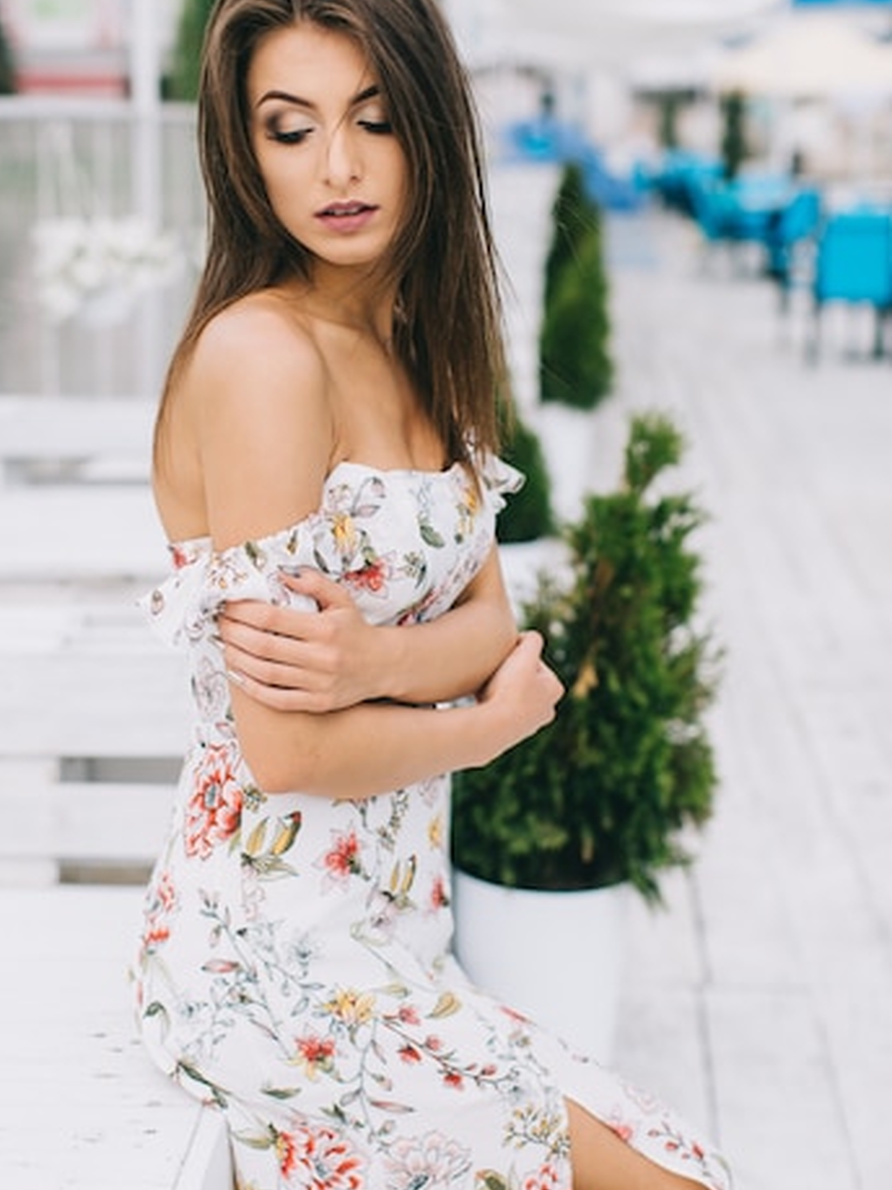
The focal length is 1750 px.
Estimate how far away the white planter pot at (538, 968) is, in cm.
240.0
